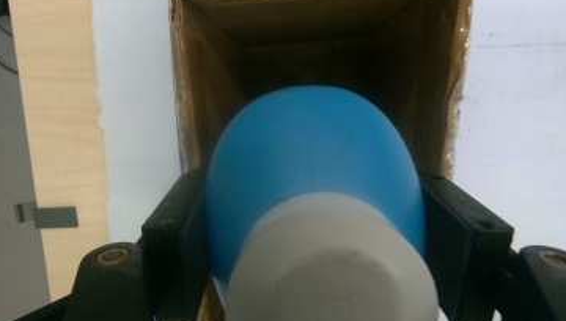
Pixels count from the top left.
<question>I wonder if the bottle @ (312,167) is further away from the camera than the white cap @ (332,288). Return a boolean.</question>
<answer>true</answer>
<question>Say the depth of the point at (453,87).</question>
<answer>Its depth is about 11.5 centimetres.</answer>
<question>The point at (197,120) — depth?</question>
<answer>Close to 12.4 centimetres.</answer>
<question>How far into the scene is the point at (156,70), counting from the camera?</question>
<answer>About 29.6 centimetres.</answer>
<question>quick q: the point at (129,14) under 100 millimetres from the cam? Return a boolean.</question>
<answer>false</answer>
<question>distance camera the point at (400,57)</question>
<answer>Its depth is about 16.9 centimetres.</answer>
